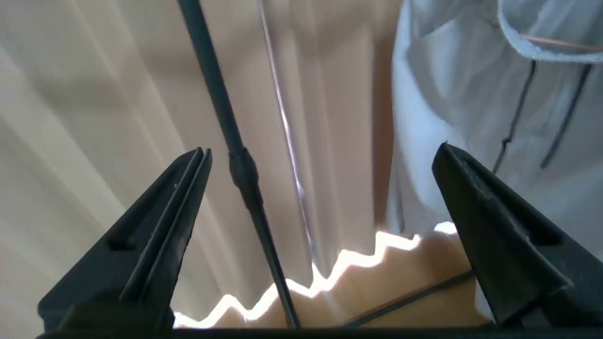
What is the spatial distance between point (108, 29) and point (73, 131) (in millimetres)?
181

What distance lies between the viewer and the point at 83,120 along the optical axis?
49.5 centimetres

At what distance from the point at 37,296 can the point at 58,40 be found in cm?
60.9

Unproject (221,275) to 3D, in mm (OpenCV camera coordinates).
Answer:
(-217, 309, 872)

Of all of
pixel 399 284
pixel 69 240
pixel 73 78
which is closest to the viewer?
pixel 73 78

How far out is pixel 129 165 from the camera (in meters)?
0.57

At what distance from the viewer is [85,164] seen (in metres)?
0.54

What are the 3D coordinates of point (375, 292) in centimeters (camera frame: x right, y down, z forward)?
(25.6, 41.4, 100.7)

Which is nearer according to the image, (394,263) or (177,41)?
(177,41)

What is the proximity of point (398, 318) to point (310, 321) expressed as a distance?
273mm

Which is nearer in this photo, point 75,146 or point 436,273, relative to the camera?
point 75,146

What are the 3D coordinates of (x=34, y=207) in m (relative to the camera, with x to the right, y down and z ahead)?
(-0.490, 0.076, 0.566)

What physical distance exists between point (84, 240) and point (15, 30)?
42.3cm

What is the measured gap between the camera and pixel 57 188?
0.55 meters

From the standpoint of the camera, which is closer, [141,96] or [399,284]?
[141,96]

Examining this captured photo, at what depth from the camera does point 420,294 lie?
0.98 meters

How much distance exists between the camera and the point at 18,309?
703mm

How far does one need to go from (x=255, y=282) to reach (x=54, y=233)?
21.60 inches

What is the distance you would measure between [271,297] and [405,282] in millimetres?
449

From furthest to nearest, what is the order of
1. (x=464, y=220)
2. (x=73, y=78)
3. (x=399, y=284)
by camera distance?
(x=399, y=284)
(x=73, y=78)
(x=464, y=220)

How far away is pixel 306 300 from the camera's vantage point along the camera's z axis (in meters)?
1.02

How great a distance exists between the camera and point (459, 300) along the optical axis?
37.50 inches

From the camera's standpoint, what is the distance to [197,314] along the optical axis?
947mm
